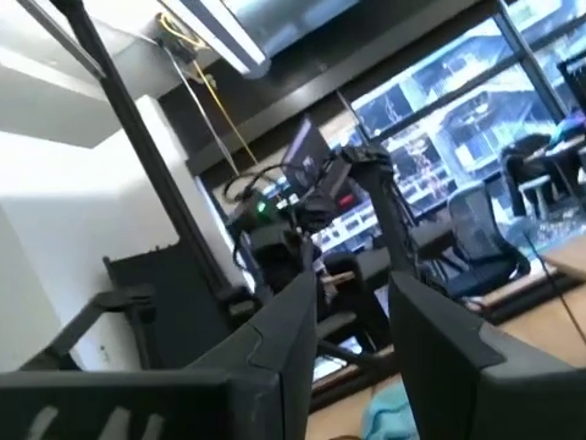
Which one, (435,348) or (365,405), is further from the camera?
(365,405)

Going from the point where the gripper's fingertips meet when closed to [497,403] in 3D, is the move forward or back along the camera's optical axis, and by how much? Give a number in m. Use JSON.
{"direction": "back", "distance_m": 0.056}

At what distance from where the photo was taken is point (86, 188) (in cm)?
369.1

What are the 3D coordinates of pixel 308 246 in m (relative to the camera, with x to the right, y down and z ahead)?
(0.021, 0.034, 0.507)

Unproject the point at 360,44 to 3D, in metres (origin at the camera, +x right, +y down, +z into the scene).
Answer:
(0.643, -1.651, 3.691)

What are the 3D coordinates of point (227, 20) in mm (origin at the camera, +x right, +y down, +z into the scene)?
(-368, -1138, 2280)

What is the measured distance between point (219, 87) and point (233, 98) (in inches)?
7.42

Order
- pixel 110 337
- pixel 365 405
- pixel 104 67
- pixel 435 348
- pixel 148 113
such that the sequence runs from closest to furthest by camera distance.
pixel 435 348 → pixel 365 405 → pixel 104 67 → pixel 110 337 → pixel 148 113

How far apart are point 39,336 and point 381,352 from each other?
2908 millimetres

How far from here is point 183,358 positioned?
328.6cm

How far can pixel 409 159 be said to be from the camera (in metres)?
3.701

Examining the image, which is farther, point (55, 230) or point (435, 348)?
point (55, 230)

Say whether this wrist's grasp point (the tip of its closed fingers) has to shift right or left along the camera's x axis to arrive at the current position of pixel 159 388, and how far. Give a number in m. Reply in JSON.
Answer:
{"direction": "left", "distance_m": 0.030}

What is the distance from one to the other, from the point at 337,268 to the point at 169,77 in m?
4.026

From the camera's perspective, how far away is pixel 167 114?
4.177 metres

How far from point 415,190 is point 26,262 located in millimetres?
3221

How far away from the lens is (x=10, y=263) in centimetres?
296.3

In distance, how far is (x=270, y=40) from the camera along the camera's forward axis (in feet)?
11.612

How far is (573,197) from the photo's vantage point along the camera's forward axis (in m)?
2.685

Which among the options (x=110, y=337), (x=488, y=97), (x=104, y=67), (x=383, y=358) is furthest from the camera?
(x=488, y=97)

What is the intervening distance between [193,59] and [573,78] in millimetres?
3190

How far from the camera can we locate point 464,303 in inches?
31.70

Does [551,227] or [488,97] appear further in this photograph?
[488,97]

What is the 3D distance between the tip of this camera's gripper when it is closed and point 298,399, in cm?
4.1

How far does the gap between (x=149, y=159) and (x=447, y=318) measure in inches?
33.19

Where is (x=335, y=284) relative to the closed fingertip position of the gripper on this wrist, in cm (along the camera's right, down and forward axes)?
(3.5, 6.1, 38.3)

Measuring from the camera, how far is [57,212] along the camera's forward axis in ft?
10.902
